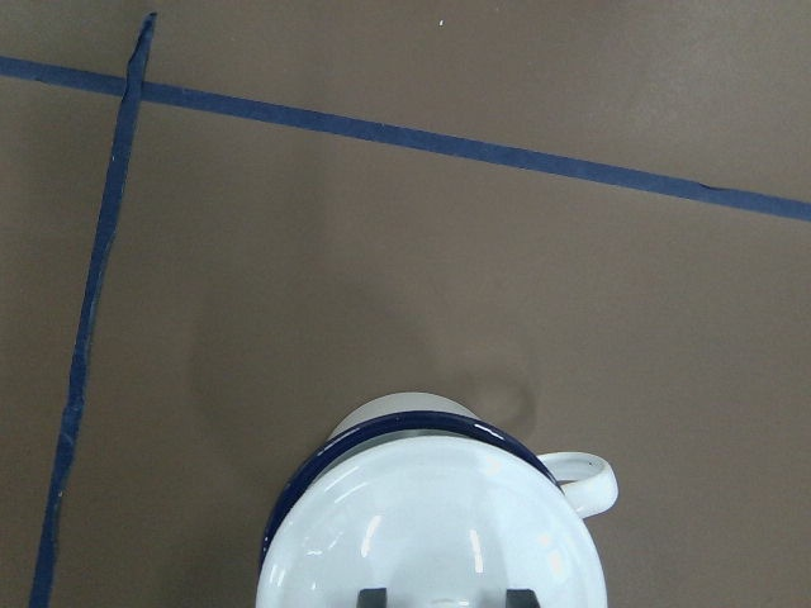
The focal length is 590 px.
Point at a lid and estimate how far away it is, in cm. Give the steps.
Position in the image: (432, 532)
Endpoints: (281, 521), (582, 521)
Apparent size = 582 − 281 = 301 px
Real size ≈ 8.7 cm
Depth = focal length × real size / apparent size = 590 × 8.7 / 301 = 17.1 cm
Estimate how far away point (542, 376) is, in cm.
30.1
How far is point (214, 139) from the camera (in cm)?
29.7
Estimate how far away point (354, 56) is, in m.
0.298
